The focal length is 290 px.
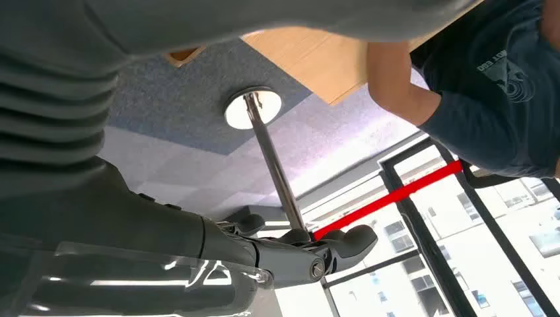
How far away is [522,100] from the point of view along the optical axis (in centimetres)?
55.9

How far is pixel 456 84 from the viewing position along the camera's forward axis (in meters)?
0.658

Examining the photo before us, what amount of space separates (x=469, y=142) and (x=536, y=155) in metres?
0.132

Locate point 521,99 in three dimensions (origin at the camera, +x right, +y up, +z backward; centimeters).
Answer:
(48.2, 12.5, -56.0)

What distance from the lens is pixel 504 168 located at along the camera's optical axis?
56.0 cm

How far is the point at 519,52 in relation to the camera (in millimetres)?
589

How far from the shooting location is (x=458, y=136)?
55.7cm

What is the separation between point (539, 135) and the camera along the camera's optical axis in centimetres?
54.9

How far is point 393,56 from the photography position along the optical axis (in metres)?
0.478

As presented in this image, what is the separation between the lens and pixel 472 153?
56.6cm

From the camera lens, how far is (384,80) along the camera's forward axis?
0.511 metres

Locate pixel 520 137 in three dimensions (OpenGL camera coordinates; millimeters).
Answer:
(463, 47, -539)

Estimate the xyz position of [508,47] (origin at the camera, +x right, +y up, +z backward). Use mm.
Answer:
(487, 243, -598)
